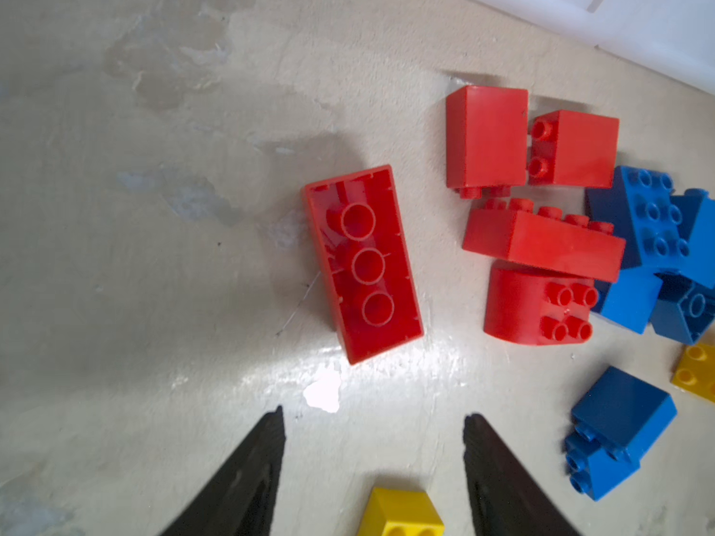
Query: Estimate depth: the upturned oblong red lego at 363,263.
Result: 12.2 cm.
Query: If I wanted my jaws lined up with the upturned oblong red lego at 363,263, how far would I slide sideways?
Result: 0.4 cm to the left.
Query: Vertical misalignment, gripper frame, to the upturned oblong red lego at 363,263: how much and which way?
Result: 2.9 cm up.
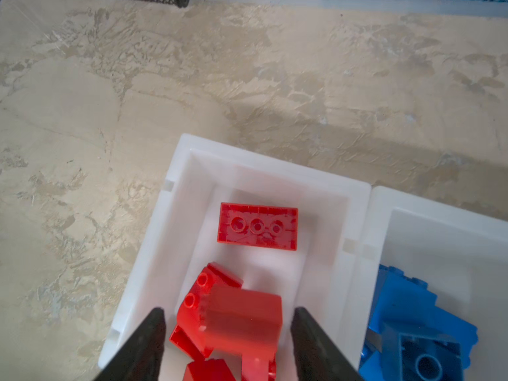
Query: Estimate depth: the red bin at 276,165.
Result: 13.6 cm.
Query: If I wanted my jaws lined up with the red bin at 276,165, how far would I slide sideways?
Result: 3.0 cm to the right.
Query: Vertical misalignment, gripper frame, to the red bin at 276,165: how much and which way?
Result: 4.2 cm up.
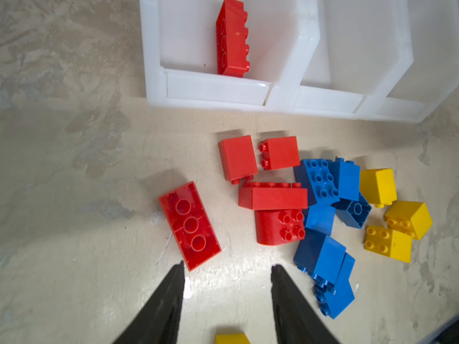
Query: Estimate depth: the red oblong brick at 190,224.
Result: 16.9 cm.
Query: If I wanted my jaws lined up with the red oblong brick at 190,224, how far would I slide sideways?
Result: 3.3 cm to the left.
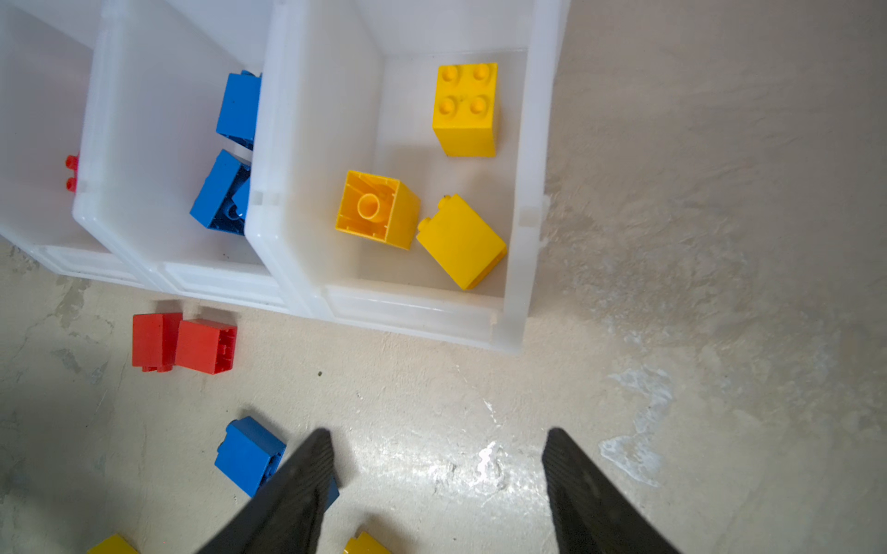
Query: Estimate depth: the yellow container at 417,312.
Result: 16.1 cm.
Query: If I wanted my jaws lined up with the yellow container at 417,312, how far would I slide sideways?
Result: 0.9 cm to the left.
